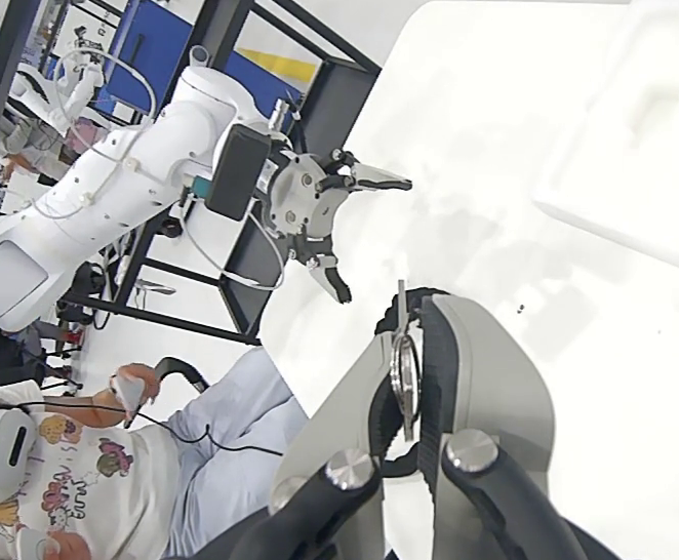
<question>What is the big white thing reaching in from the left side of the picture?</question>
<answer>It is a white robot arm with a two-fingered gripper on its end.</answer>
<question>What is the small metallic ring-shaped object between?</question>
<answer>The gripper's two jaws</answer>
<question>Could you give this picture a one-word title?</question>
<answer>Robotics</answer>
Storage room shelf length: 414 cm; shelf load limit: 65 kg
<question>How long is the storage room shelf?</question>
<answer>414 cm</answer>
<question>Is the spot at pixel <115, 293> more than 210 cm from where the picture was taken?</question>
<answer>nope</answer>
<question>I want to know how far the point located at <401, 366> is from the camera. In cm, please.</question>
<answer>10.8 cm</answer>
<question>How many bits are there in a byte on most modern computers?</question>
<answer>Eight bits</answer>
